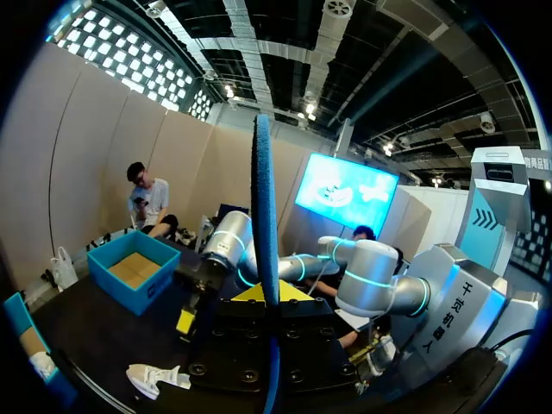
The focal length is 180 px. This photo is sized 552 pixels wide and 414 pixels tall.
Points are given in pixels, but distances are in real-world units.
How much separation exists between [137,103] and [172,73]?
4.39 meters

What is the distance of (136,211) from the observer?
1.45m

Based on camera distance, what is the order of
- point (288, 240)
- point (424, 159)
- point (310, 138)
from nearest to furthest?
1. point (288, 240)
2. point (424, 159)
3. point (310, 138)

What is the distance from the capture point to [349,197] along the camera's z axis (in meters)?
1.74

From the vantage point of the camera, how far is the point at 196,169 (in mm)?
2650

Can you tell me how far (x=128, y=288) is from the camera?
420 millimetres

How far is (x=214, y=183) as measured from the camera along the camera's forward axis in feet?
8.60

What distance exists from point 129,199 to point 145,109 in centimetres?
112.0

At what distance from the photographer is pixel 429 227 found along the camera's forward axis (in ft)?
7.08

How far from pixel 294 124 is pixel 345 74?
12.181 ft

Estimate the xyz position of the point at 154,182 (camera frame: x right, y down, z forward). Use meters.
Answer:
(-1.275, -0.308, 1.627)

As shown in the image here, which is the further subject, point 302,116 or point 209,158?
point 302,116

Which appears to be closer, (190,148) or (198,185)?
(190,148)

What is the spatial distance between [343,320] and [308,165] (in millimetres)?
1675

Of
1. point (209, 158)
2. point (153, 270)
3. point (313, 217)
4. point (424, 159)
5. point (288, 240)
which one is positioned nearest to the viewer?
point (153, 270)

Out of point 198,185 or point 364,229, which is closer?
point 364,229

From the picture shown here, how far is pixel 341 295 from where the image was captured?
1.246 ft

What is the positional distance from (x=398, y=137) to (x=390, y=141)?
1.736 ft

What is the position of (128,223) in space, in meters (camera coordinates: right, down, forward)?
(-1.986, 0.171, 1.903)

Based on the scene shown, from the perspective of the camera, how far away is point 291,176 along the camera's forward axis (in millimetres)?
2333

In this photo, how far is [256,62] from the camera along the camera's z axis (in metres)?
3.54

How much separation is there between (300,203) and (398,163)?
22.323 ft

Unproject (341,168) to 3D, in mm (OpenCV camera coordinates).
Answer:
(718, -454, 1813)
